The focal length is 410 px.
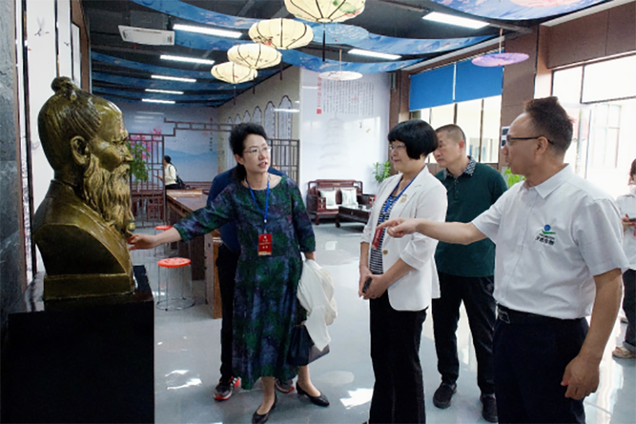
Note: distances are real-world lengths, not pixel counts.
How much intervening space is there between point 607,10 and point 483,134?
106 inches

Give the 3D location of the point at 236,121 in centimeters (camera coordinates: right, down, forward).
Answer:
(-267, -297, 1346)

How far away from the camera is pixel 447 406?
82.5 inches

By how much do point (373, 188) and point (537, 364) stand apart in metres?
8.74

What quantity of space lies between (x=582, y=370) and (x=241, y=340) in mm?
1305

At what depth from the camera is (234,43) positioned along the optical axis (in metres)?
7.00

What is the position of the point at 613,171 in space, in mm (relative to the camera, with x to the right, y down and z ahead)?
(5036, -691, 7004)

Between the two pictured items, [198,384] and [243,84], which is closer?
[198,384]

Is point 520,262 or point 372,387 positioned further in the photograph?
point 372,387

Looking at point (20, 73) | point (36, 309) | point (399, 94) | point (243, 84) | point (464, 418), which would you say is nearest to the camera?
point (36, 309)

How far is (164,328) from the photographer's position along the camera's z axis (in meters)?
3.08

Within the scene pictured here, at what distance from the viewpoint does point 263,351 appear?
6.05ft

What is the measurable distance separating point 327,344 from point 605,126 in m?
7.09

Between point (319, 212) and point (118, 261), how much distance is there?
23.9 ft

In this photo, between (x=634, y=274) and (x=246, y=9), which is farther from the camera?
(x=246, y=9)

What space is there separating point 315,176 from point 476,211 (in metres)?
7.21

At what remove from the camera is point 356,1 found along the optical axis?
3537mm

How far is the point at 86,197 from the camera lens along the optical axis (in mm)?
1197

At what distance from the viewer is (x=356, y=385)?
2.30m

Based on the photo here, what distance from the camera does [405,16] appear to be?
23.7ft

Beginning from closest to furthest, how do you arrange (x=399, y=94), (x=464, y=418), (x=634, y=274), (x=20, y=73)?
(x=20, y=73)
(x=464, y=418)
(x=634, y=274)
(x=399, y=94)

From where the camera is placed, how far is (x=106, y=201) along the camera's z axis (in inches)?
48.7

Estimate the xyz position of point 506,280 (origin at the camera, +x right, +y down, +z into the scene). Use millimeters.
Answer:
(579, 210, 1260)
